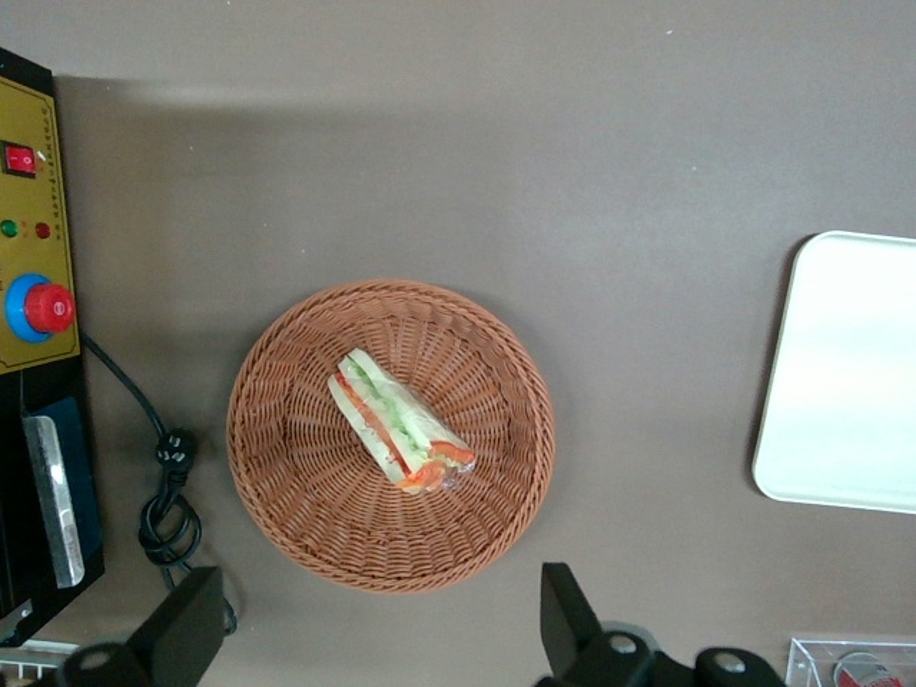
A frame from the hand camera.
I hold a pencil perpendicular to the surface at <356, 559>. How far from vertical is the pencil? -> 56 degrees.
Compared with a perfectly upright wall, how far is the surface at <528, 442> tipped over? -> 27 degrees.
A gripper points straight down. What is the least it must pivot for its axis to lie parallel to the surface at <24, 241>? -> 2 degrees.
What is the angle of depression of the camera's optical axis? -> 82 degrees.
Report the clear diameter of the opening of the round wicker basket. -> 271 mm.
